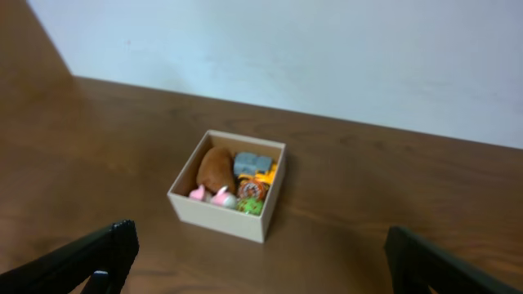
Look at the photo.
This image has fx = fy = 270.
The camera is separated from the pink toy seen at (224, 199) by 21.4 inches.
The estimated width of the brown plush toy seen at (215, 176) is 2.8 inches.
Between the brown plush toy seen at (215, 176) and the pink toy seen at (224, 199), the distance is 2.1 inches.
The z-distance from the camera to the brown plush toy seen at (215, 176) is 22.1 inches.
